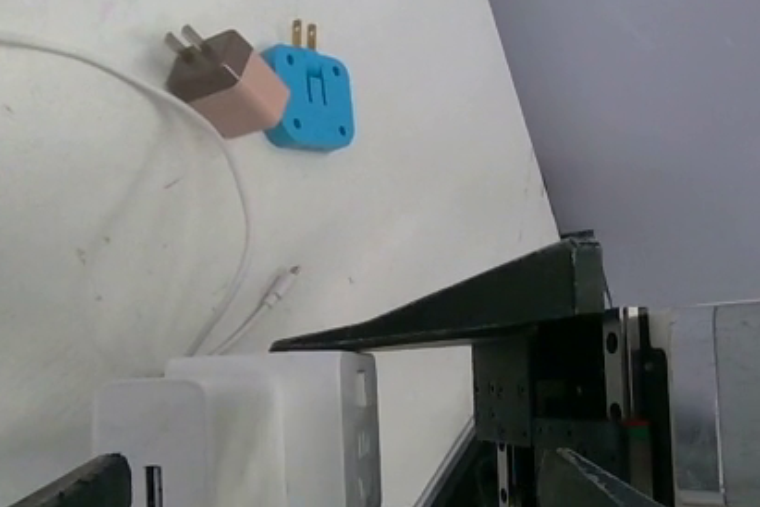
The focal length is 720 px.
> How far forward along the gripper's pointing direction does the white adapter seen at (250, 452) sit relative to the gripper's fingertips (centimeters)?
2.6 cm in the pointing direction.
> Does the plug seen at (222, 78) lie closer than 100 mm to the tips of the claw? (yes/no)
No.
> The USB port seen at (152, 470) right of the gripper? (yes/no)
No.
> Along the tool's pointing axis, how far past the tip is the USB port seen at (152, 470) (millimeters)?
8 mm in the pointing direction.
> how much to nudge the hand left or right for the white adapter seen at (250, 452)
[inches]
Roughly 1.0 in left for the white adapter seen at (250, 452).
